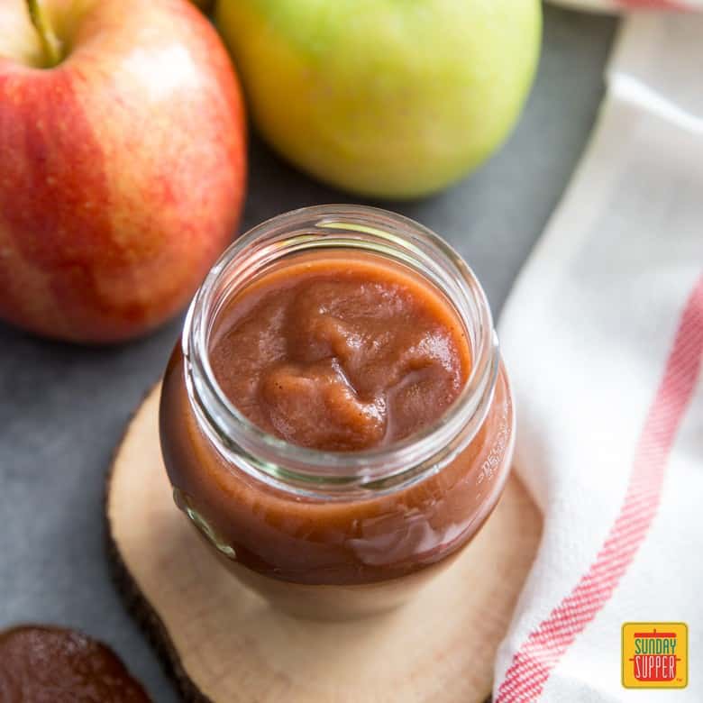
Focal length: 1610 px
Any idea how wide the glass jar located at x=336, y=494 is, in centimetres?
7.0 cm
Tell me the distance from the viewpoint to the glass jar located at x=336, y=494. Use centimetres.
31.4 cm
